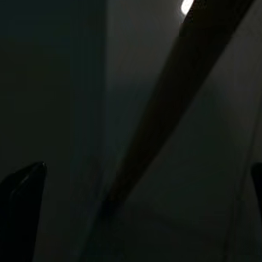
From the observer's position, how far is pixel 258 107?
0.849m

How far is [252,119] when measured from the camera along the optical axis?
32.83 inches

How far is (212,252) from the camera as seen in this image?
0.689 metres

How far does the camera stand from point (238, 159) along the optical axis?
31.01 inches
